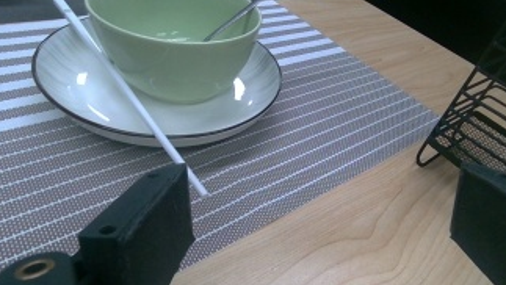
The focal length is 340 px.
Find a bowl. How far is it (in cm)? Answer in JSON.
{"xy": [154, 11], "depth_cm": 28.3}
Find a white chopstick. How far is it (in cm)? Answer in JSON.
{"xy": [60, 2], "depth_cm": 27.9}
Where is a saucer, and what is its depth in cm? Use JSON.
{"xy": [74, 80], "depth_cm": 25.9}
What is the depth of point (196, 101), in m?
0.262
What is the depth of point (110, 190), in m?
0.211
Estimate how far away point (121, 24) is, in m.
0.263
